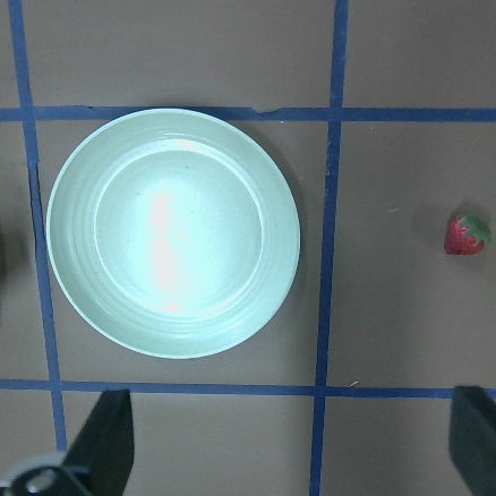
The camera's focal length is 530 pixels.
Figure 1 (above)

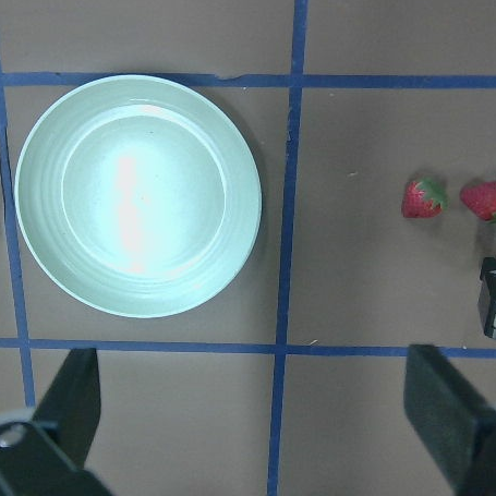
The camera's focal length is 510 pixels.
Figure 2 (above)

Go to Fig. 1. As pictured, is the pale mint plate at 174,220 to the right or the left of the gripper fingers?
left
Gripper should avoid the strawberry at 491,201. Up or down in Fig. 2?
down
